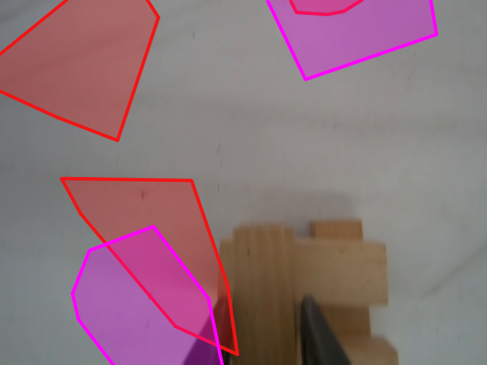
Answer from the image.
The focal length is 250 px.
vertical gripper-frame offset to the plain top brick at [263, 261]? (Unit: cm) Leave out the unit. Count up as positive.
1.4
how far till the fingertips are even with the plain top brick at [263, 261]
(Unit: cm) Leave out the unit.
1.1
